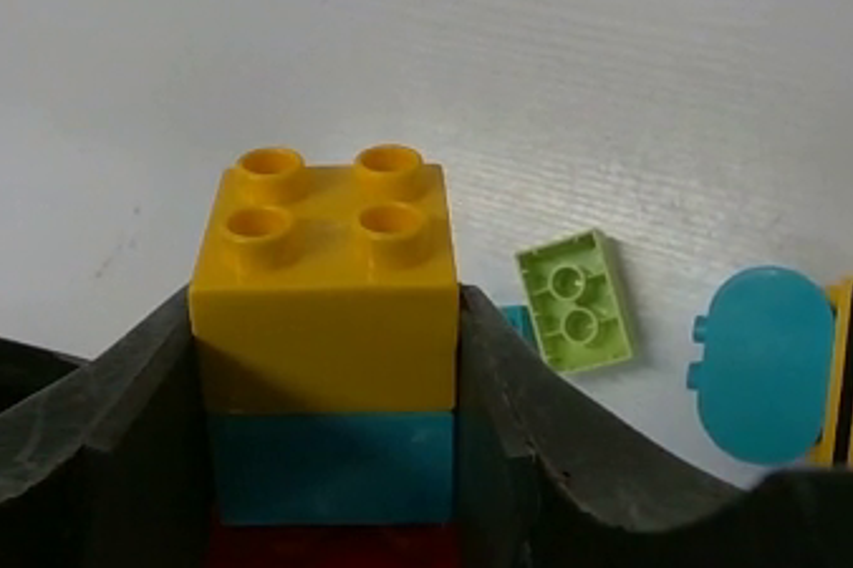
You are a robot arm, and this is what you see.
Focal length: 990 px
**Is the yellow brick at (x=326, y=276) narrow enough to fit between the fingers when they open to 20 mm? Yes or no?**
no

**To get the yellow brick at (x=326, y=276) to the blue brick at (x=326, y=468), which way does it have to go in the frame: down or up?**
down

